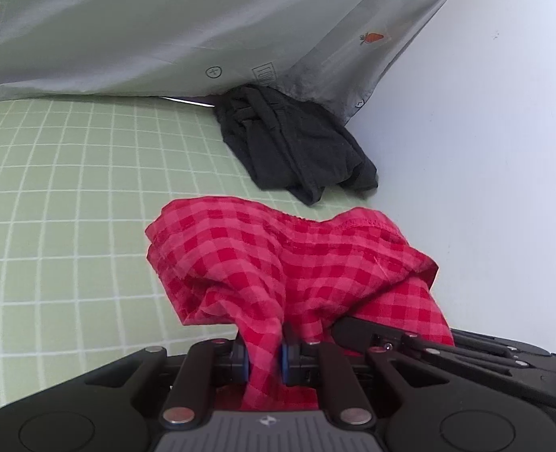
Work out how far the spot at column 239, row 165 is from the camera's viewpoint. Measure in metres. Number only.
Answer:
0.482
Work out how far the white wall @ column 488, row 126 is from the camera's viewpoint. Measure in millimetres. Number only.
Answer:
382
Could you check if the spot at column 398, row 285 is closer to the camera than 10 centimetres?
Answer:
nope
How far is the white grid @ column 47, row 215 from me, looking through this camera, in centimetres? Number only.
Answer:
25.7
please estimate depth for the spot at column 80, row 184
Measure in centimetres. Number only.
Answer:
30.6
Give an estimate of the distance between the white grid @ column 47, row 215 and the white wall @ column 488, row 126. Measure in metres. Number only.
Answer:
0.630
